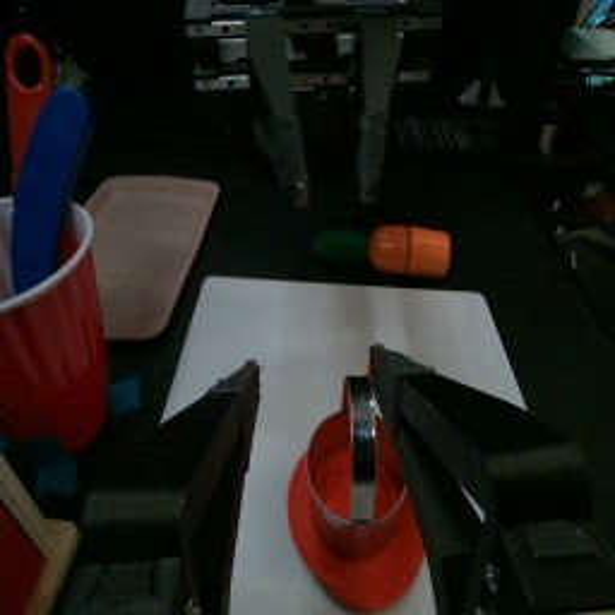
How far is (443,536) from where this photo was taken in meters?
0.103

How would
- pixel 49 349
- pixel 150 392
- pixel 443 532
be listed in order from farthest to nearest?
pixel 150 392
pixel 49 349
pixel 443 532

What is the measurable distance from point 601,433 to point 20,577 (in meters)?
0.360

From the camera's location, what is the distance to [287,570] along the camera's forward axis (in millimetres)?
207

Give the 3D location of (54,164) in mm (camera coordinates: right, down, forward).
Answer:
(-158, -68, 232)

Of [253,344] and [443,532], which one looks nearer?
[443,532]

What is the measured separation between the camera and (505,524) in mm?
71

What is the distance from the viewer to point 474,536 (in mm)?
102

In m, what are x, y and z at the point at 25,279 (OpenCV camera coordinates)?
(-0.177, -0.014, 0.234)

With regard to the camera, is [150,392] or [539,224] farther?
[539,224]

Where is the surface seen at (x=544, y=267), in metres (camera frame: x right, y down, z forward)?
(0.239, -0.031, 0.377)

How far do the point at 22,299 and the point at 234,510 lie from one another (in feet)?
0.498

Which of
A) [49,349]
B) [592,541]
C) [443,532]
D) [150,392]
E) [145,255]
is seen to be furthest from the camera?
[145,255]

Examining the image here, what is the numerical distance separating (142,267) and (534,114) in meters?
0.578

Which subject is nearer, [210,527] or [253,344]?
[210,527]

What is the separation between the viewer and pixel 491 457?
0.243 ft

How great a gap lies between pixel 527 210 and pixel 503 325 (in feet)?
0.595

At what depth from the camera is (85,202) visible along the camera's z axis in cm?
44.1

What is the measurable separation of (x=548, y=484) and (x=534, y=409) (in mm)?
237

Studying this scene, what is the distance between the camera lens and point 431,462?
0.378 feet

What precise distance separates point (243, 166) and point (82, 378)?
1.067 feet

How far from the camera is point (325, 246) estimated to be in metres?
0.366

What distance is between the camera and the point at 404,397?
0.114 m
